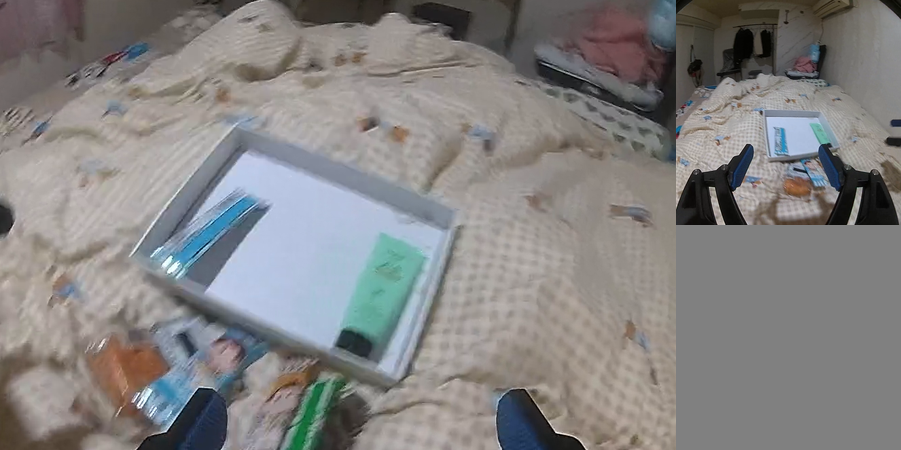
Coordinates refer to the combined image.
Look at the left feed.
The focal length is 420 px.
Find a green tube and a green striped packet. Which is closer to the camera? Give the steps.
Green tube: at (388, 281), depth ≈ 39.4 cm
Green striped packet: at (302, 446), depth ≈ 27.9 cm
Comparison: 27.9 < 39.4
Closer: green striped packet
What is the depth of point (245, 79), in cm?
69.7
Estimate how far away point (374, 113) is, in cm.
50.1
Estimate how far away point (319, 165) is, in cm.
44.5
